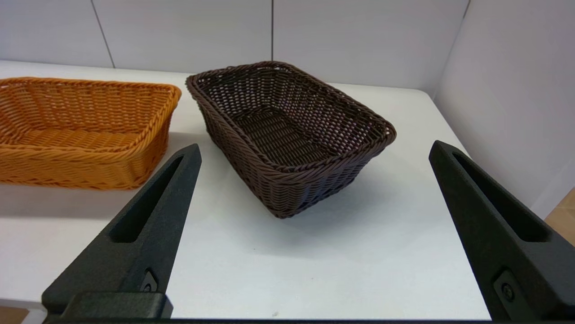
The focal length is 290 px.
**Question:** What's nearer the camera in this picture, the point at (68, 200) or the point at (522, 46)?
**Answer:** The nearer one is the point at (68, 200).

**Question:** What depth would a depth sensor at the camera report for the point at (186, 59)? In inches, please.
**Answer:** Somewhere near 27.6 in.

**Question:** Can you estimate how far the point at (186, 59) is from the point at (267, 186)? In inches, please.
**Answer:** They're about 20.5 in apart.

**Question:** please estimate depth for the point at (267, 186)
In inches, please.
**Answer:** It's 12.6 in away.

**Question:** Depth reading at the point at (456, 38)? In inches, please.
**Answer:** Approximately 24.4 in.

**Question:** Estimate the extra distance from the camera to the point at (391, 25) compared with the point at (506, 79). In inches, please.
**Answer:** Roughly 6.0 in farther from the camera.

